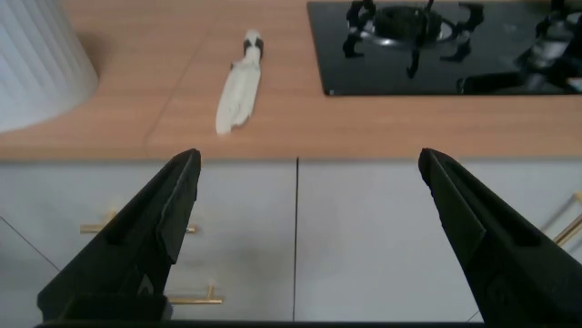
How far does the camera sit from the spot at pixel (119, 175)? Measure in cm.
It's roughly 36.0 cm from the lens.

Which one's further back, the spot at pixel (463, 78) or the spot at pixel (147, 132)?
The spot at pixel (463, 78), it's more distant.

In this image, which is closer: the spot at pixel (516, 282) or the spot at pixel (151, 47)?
The spot at pixel (516, 282).

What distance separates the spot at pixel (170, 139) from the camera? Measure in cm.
It's about 30.4 cm away.

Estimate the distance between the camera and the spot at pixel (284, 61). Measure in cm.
Somewhere near 38.9 cm.

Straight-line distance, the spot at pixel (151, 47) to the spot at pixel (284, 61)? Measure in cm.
Around 19.3 cm.

